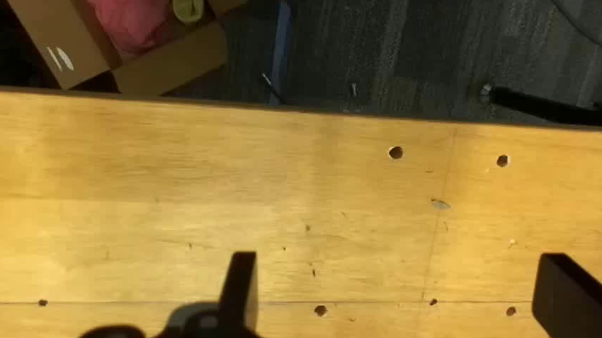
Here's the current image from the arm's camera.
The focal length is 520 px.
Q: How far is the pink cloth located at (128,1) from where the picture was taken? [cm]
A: Somewhere near 103.4cm.
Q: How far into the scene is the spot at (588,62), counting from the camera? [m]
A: Roughly 1.315m from the viewpoint.
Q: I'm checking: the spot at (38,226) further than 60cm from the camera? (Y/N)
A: N
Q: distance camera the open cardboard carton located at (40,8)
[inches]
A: 35.2in.
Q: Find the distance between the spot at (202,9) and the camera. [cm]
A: It's about 102.8cm away.
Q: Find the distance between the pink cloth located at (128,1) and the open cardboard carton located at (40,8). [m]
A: approx 0.183m
